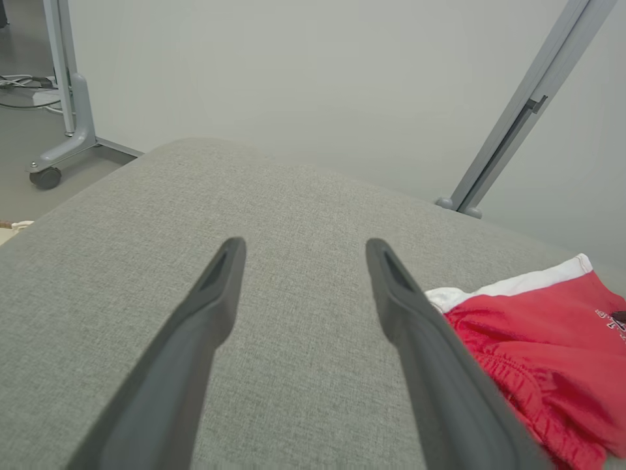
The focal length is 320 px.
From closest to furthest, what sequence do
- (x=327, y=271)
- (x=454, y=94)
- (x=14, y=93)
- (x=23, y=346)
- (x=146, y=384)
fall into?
1. (x=146, y=384)
2. (x=23, y=346)
3. (x=327, y=271)
4. (x=454, y=94)
5. (x=14, y=93)

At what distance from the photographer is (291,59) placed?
26.24 inches

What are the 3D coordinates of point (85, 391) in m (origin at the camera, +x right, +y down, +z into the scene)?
(-0.130, 0.090, 0.181)

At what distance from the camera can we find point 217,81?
74.0cm

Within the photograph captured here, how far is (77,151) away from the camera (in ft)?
2.960

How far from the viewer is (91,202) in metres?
0.307

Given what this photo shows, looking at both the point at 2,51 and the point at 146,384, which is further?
the point at 2,51

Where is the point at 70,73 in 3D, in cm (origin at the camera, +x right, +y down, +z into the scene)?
(-65.9, -43.9, 84.0)

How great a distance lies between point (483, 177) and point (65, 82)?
112.8 cm

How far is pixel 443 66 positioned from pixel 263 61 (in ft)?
1.224

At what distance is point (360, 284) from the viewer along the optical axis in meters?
0.283

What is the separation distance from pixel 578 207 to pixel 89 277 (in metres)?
0.879

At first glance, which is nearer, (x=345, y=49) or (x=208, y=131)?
(x=345, y=49)

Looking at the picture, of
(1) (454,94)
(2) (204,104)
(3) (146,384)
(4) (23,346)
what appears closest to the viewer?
(3) (146,384)

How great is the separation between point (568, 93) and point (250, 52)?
636mm

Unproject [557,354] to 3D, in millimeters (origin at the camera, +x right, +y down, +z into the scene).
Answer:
(156, 77, 202)

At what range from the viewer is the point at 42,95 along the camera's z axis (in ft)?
3.898

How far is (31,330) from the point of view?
0.658 feet

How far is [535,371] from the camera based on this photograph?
0.630 ft

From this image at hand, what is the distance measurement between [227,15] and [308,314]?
678 mm

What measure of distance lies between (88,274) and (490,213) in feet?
2.576

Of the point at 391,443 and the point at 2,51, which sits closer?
the point at 391,443

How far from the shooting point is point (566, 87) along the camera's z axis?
0.568m
